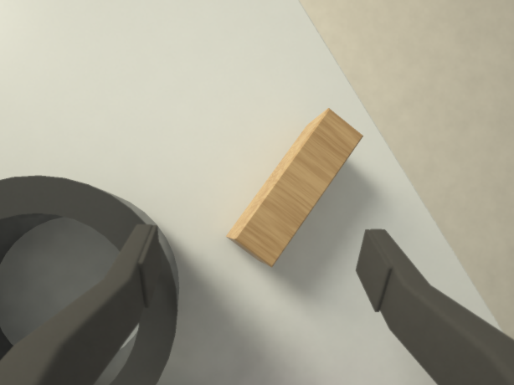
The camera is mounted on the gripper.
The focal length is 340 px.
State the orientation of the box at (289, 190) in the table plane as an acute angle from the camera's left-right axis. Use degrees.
approx. 54°

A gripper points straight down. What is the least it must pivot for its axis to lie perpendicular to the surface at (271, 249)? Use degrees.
approx. 0°

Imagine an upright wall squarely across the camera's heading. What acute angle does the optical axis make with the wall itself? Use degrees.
approx. 13°

